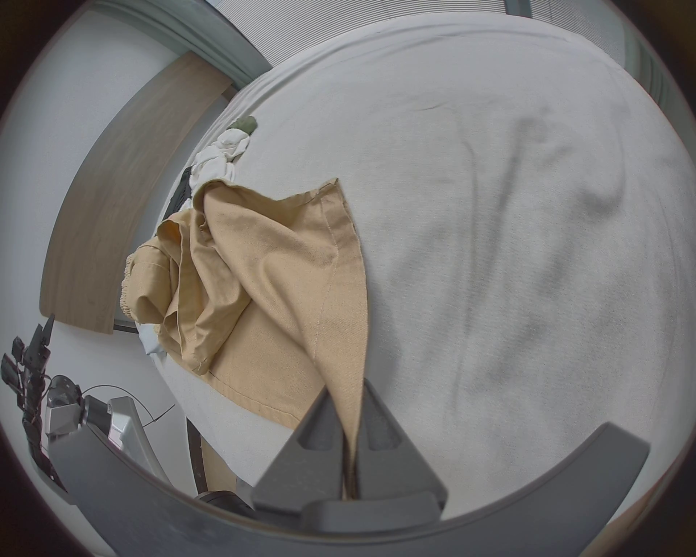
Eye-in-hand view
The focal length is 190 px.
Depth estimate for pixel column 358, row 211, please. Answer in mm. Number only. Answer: 149
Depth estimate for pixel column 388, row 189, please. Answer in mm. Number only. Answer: 142
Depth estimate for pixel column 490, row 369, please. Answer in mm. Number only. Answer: 84
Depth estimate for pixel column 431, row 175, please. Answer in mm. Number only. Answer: 128
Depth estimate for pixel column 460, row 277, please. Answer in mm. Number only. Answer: 104
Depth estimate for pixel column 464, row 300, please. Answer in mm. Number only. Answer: 100
